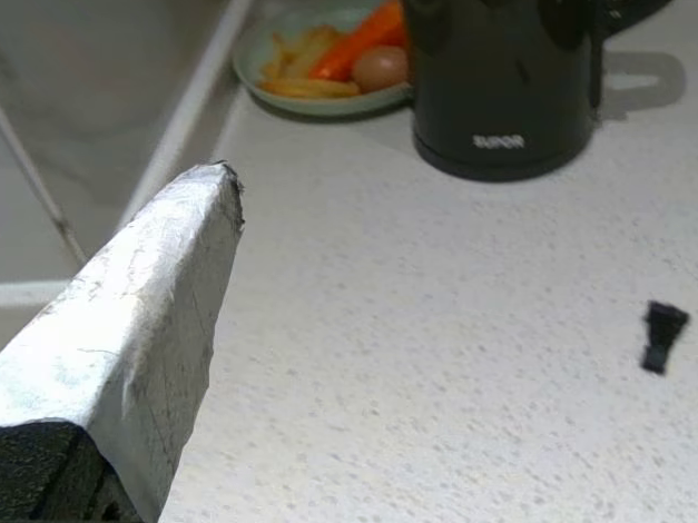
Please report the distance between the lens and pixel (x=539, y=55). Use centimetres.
44.8 centimetres
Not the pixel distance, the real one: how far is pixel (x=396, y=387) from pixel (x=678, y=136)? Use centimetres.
29.5 centimetres
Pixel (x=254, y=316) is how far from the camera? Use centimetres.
46.4 centimetres
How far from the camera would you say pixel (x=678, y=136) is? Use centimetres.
51.5 centimetres
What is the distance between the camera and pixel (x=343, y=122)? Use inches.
23.4 inches
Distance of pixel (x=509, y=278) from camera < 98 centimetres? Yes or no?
yes
